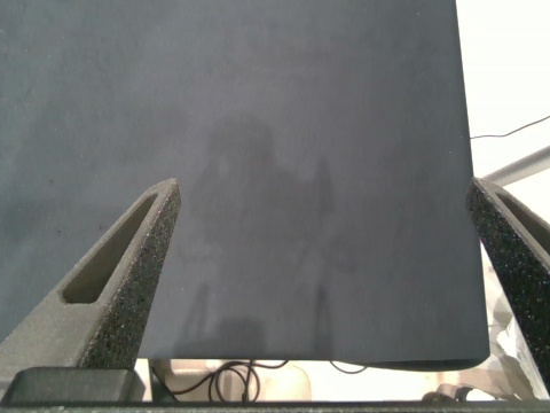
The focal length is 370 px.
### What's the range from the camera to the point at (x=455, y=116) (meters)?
0.41 m

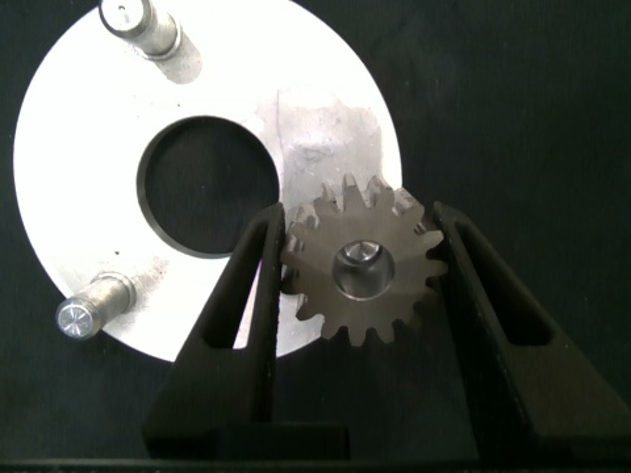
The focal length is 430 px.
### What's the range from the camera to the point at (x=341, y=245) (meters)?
0.10 m

